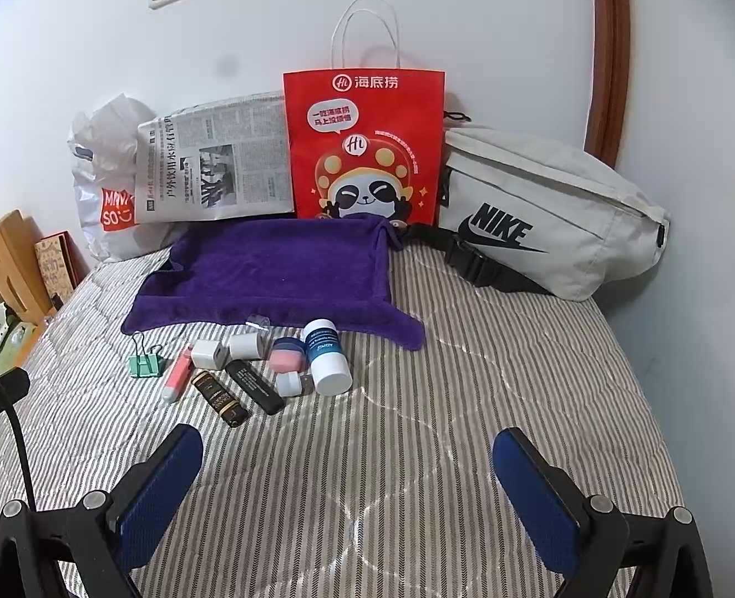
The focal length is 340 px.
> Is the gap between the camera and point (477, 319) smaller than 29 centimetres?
No.
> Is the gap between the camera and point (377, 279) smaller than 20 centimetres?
No.
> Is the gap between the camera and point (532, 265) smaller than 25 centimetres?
No.
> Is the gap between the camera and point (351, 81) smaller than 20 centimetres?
No.
